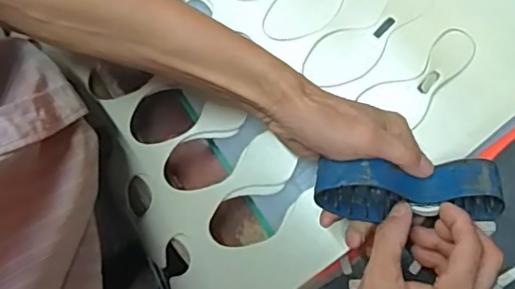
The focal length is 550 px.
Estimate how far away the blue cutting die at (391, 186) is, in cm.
41.3
